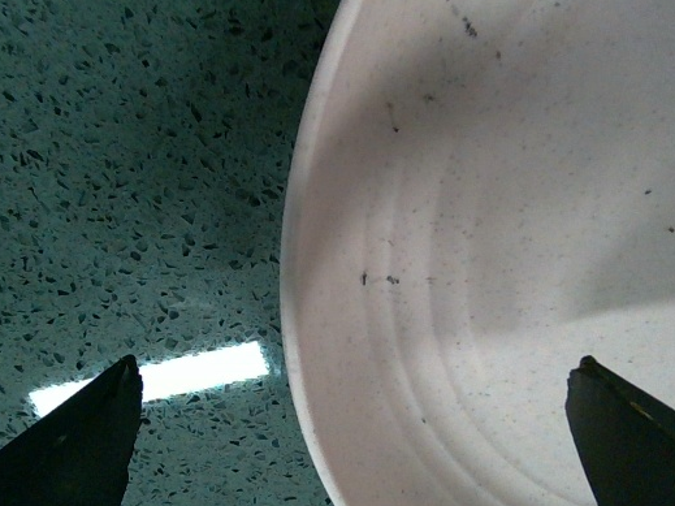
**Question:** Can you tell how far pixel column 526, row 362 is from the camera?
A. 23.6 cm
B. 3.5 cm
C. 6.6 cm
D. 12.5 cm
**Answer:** D.

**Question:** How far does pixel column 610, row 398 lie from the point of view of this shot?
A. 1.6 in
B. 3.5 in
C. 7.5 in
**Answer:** B.

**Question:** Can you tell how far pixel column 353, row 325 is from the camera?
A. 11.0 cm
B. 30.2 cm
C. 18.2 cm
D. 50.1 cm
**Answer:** A.

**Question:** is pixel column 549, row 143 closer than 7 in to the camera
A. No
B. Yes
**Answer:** B.

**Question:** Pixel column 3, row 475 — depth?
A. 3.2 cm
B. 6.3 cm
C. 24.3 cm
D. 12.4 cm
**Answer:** B.

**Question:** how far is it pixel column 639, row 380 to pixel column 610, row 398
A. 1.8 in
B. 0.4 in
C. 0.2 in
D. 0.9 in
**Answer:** A.

